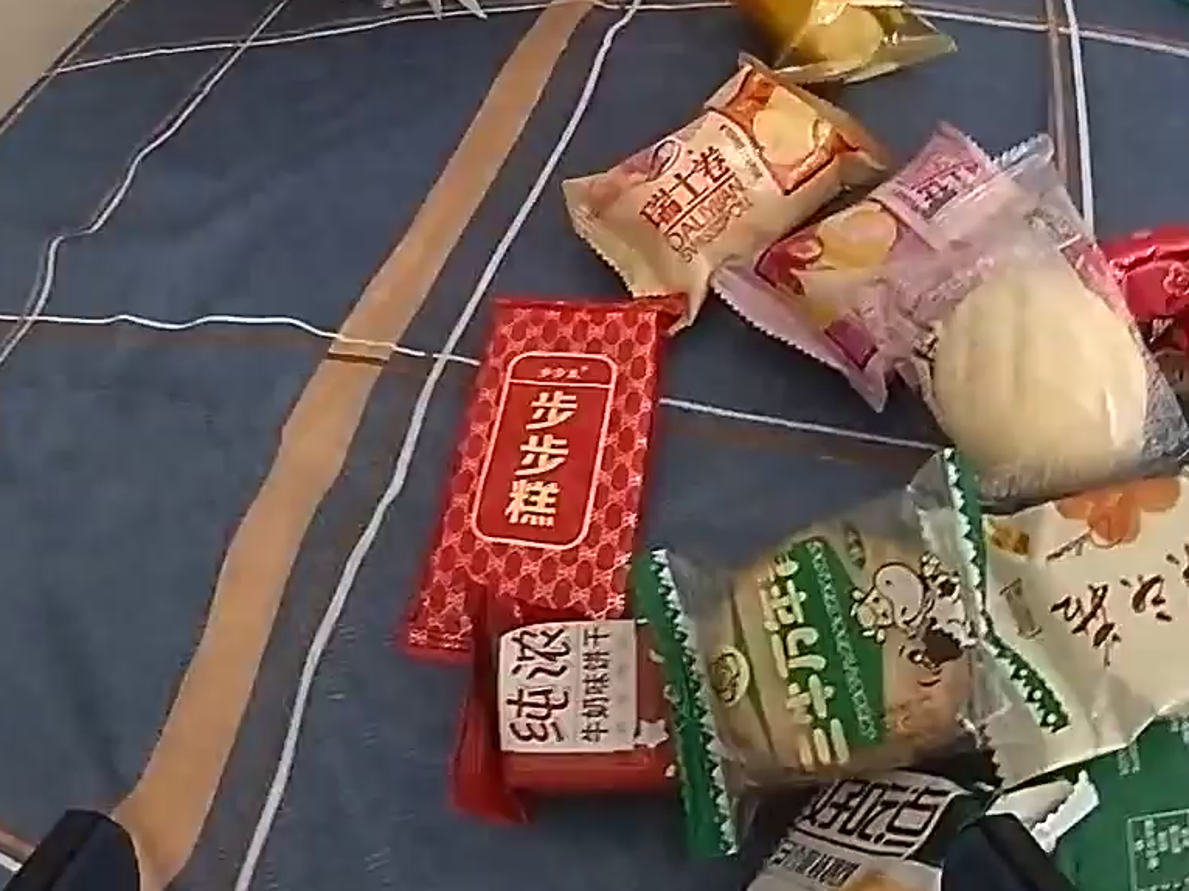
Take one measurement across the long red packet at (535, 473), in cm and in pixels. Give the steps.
Actual size: about 5.5 cm
Endpoints: (453, 458), (642, 494)
Apparent size = sqrt((642 - 453)^2 + (494 - 458)^2) = 192 px
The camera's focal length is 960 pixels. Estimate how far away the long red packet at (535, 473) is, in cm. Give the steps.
Distance = focal length * actual size / apparent size = 960 * 5.5 / 192 = 27.5 cm
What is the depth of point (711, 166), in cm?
27.5
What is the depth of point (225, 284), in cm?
35.8
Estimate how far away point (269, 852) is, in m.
0.237
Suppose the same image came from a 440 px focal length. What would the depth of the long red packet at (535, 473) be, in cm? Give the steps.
Distance = focal length * actual size / apparent size = 440 * 5.5 / 192 = 12.6 cm
